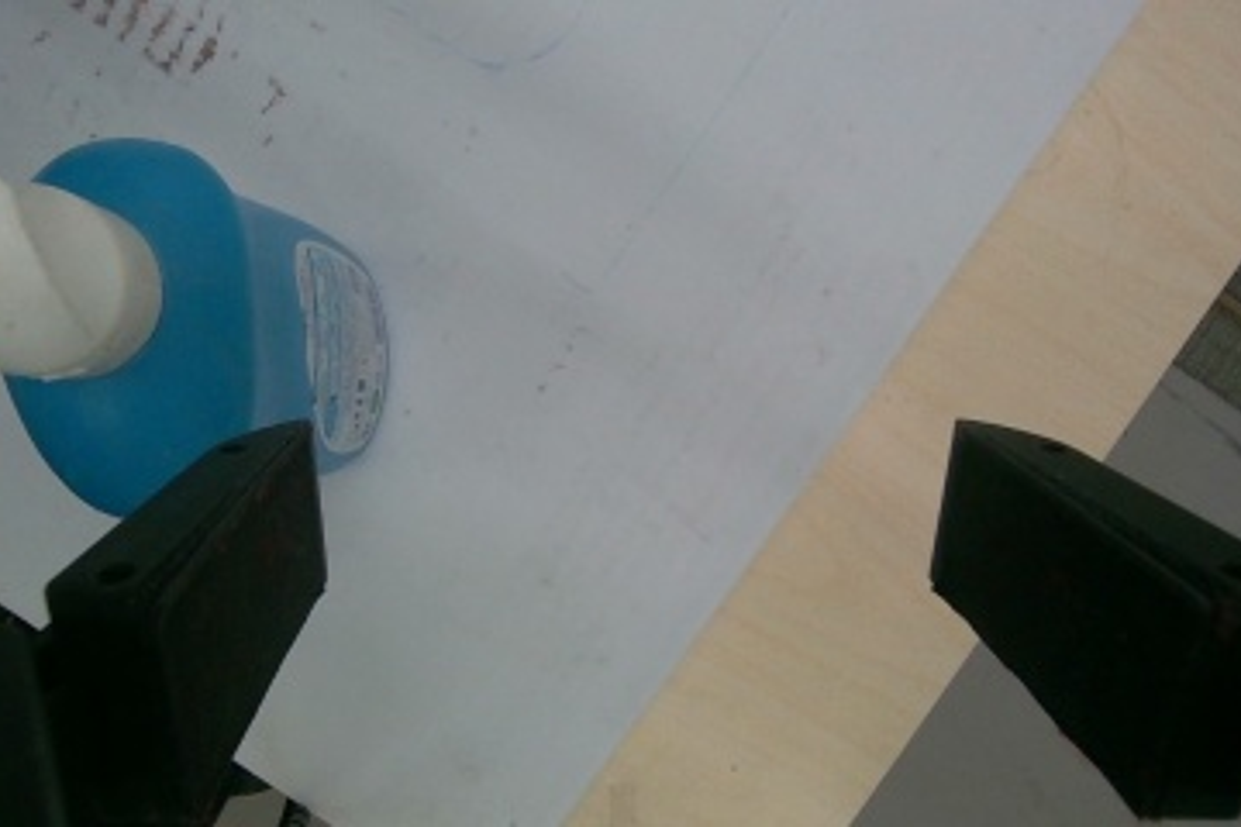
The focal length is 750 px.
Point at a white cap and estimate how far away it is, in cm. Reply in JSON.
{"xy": [46, 270], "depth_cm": 11.9}
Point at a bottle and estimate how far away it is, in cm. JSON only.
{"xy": [167, 311], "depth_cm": 14.4}
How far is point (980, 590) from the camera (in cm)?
9.1
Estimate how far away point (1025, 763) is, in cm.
102.1
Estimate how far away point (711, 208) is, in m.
0.320
